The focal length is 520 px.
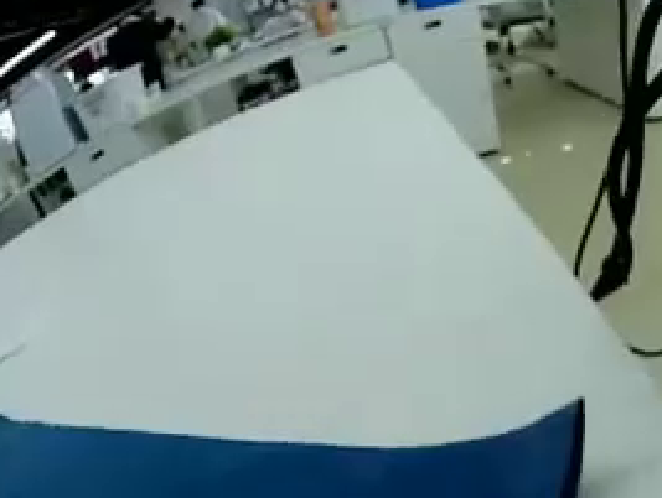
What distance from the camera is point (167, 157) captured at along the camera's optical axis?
2.815 ft

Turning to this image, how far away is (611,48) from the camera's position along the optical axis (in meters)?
2.419

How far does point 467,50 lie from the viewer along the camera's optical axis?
7.036ft

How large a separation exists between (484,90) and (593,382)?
2.266 m

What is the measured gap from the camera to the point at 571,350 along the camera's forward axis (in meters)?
0.191

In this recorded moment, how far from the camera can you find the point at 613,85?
2.528 m

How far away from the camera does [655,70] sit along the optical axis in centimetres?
212.4

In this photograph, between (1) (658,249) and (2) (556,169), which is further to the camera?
(2) (556,169)

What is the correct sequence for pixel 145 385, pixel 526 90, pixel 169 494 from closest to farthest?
pixel 169 494
pixel 145 385
pixel 526 90

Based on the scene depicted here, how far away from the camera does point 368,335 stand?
0.807 feet

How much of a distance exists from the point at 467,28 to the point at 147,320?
6.948 feet

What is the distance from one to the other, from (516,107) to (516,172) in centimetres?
91.4

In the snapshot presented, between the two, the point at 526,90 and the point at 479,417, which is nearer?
the point at 479,417

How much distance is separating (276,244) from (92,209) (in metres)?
0.543

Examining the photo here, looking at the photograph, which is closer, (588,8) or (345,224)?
(345,224)

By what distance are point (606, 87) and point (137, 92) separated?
247.1 cm

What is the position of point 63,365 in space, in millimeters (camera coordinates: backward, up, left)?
(-358, -72, 209)

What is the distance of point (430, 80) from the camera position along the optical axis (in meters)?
2.200

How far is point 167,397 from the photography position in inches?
10.51

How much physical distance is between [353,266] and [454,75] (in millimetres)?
2097

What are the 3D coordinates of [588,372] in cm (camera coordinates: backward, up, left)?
(-17.8, -4.6, -9.7)

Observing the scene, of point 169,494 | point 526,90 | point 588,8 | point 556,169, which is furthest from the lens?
point 526,90

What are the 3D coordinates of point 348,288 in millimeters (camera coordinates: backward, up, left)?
(-288, -22, -10)
